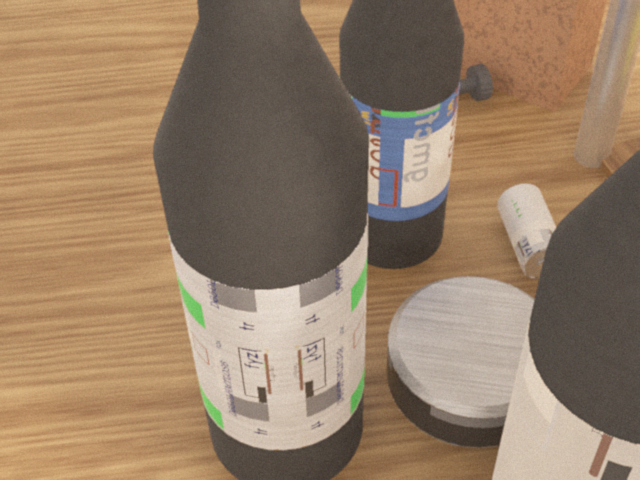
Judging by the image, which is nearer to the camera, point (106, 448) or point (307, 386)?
point (307, 386)

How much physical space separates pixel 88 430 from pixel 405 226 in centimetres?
19.5

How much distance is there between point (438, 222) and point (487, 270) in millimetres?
40

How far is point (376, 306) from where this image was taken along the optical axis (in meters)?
0.517

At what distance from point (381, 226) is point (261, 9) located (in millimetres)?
249

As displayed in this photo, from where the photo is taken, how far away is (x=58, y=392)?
484mm

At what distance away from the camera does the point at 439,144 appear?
1.559 ft

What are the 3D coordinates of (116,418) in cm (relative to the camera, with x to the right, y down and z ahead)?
(-10.2, 8.9, 47.3)

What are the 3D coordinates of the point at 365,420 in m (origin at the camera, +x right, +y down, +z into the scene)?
(0.023, 0.090, 0.469)

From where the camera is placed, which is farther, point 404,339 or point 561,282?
point 404,339

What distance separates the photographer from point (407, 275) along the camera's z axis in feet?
1.745

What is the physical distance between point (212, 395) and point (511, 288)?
167 mm

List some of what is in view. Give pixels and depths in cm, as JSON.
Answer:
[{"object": "can", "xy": [458, 358], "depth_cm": 45.1}]

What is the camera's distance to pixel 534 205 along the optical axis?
531mm

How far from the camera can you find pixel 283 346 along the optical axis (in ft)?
1.175

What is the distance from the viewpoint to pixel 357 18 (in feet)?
1.425

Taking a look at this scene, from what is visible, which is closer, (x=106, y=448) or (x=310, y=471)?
(x=310, y=471)

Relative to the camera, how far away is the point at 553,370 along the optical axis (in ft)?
0.968
